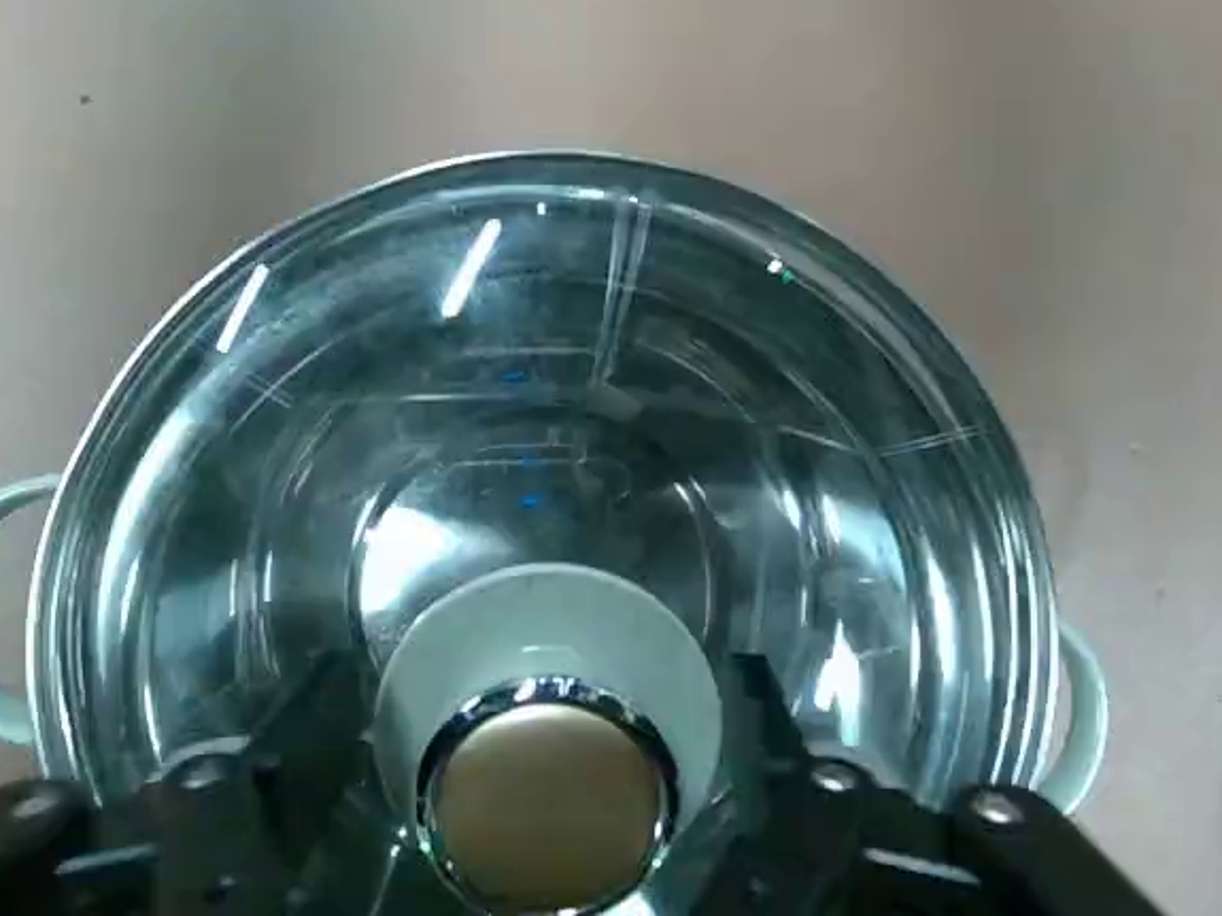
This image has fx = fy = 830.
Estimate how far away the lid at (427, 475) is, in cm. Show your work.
Physical span ≈ 22.4 cm
Opposite edges: (68, 472), (1024, 480)
Apparent span = √((1024 - 68)² + (480 - 472)²) = 956 px
Distance = focal length · physical span / apparent span = 830 · 22.4 / 956 = 19.4 cm
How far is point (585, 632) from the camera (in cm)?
14.3
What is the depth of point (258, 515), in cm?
20.5
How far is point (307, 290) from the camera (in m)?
0.192
